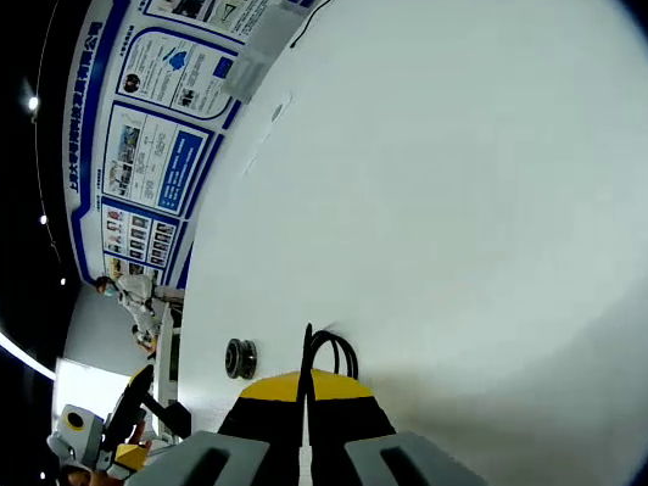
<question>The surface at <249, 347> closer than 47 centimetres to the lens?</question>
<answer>yep</answer>
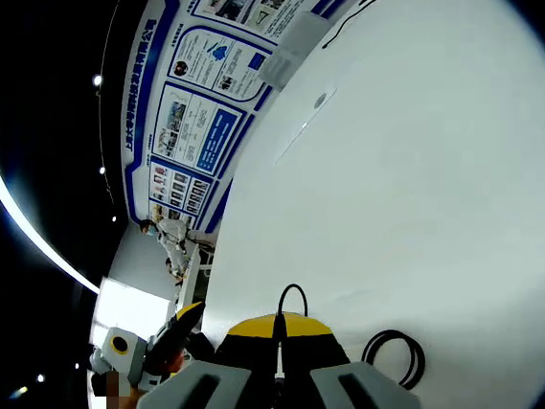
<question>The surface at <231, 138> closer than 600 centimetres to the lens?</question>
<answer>yep</answer>
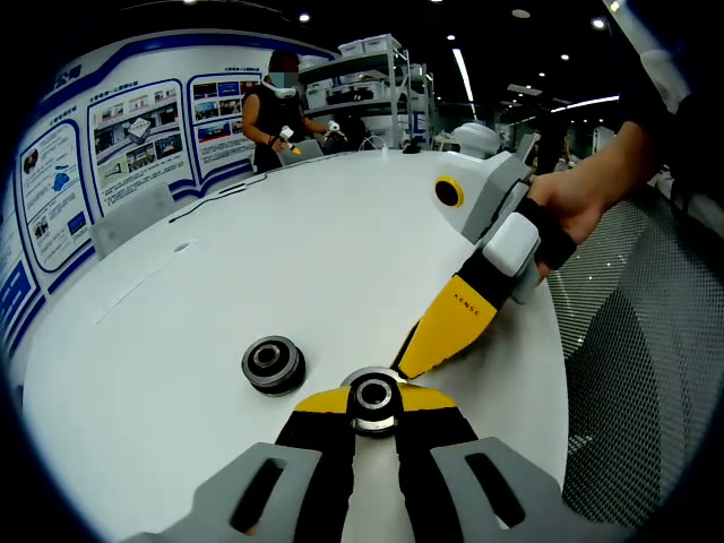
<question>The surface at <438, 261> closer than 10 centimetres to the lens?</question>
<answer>nope</answer>
